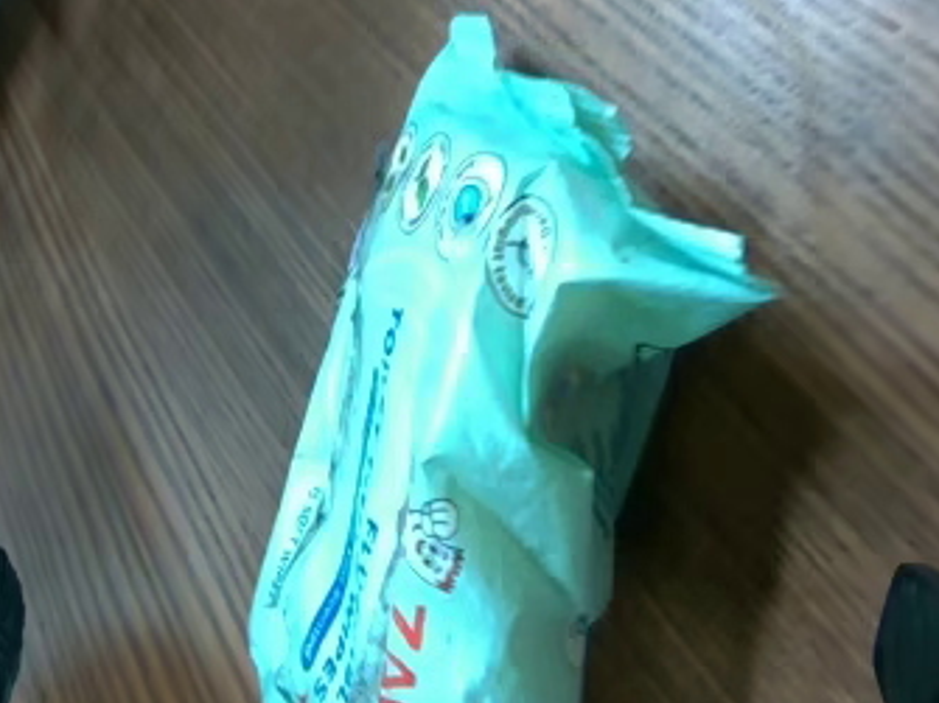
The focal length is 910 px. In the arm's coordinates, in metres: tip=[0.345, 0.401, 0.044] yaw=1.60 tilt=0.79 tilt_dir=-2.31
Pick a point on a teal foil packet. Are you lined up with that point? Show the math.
Teal foil packet: pixel (528, 292)
Spot straight below the gripper: (510, 581)
Gap right in the picture ~ 0.005 m
Gap up in the picture ~ 0.033 m
Picture right, in the arm's axes = (cos(yaw), sin(yaw)) = (cos(1.60), sin(1.60)) = (-0.029, 1.000)
Picture up, in the arm's axes = (-sin(yaw), cos(yaw)) = (-1.000, -0.029)
Move = gap right * picture right + gap up * picture up = 0.005 * (-0.029, 1.000) + 0.033 * (-1.000, -0.029) = (-0.033, 0.004) m
Goal = tip + move = (0.345, 0.401) + (-0.033, 0.004) = (0.312, 0.405) m
Length of the move = sqrt((-0.033)**2 + 0.004**2) = 0.033 m
Lined up (within 0.02 m)? 0.033 >= 0.02, so no
